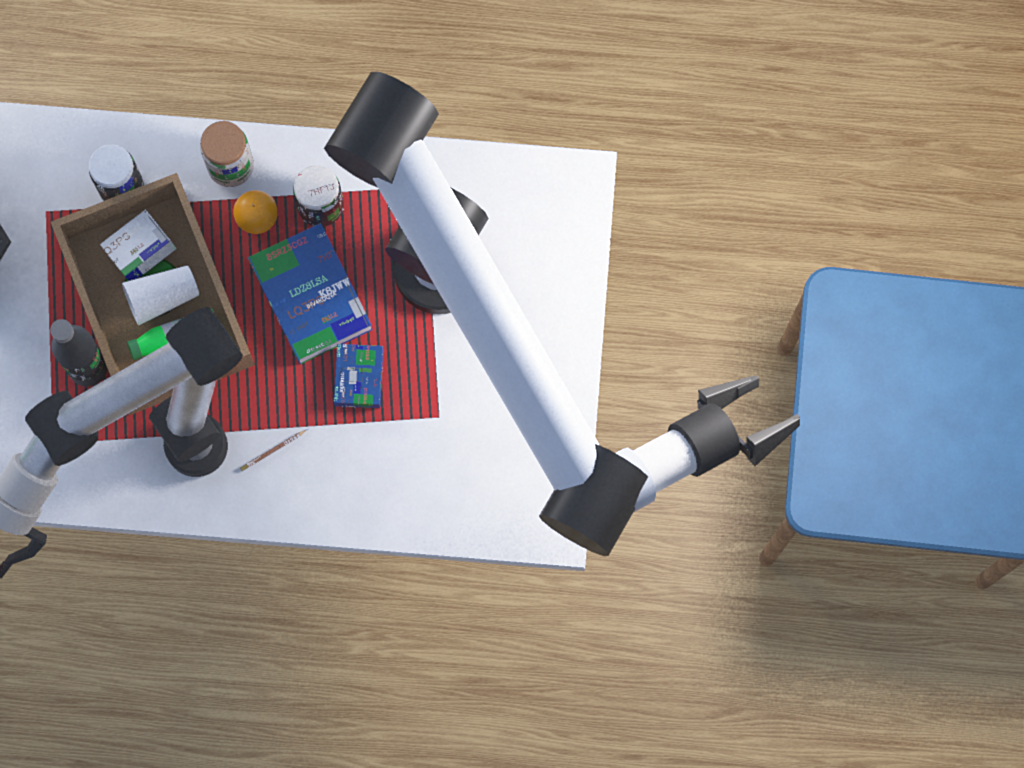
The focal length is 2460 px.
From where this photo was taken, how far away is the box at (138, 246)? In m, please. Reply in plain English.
3.6 m from the camera.
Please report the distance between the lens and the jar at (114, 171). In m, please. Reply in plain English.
3.6 m from the camera.
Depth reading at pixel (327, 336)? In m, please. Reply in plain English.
Maybe 3.7 m.
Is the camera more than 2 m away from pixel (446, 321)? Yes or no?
yes
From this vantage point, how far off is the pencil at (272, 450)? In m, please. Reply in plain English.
Approximately 3.6 m.
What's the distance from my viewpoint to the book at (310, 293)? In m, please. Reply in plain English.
3.7 m.
